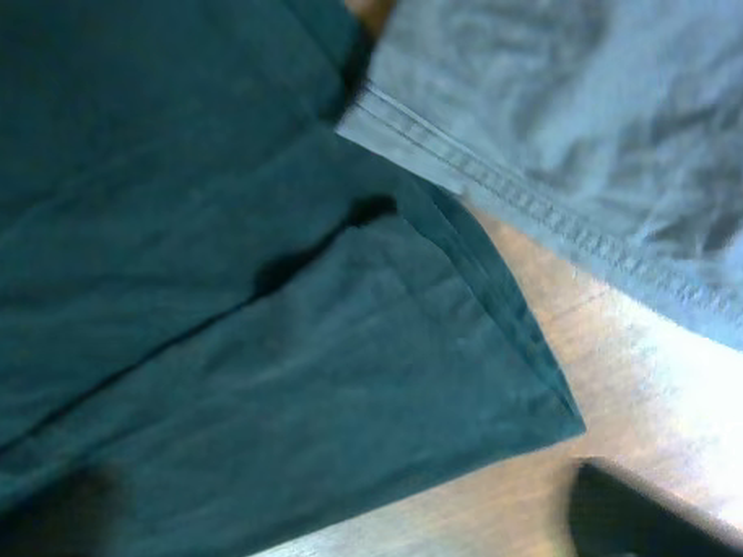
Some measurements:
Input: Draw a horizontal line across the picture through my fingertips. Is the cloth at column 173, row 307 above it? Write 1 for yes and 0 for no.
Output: 1.
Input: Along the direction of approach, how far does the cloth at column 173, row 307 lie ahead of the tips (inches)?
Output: That'd be 6.5 in.
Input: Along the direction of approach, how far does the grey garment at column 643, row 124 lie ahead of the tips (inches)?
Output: That'd be 5.3 in.
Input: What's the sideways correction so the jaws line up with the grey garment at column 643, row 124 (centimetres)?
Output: That's 11.3 cm to the right.
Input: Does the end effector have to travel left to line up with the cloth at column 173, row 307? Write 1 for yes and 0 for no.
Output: 1
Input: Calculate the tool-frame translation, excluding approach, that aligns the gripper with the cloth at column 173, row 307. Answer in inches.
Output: Shift 3.3 in to the left and 1.8 in down.
